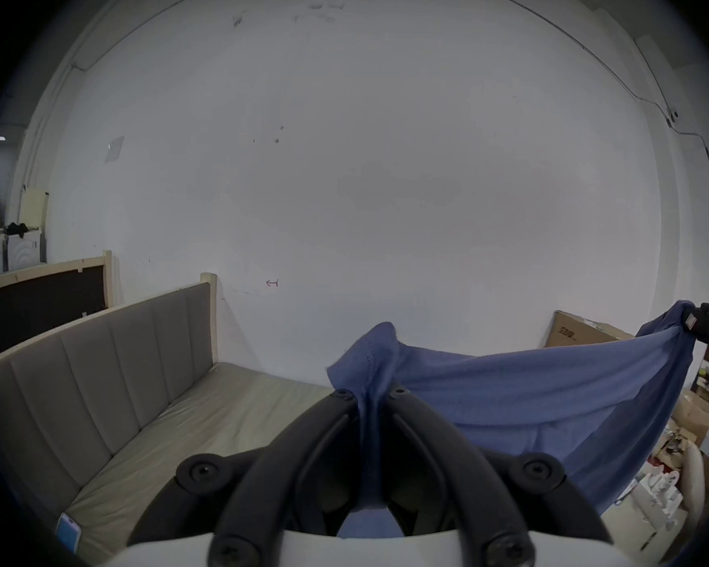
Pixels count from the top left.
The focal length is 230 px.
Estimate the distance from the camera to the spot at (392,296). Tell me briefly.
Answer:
Around 835 millimeters.
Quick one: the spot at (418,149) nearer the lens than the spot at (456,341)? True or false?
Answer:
true
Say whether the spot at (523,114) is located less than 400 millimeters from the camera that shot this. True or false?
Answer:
false
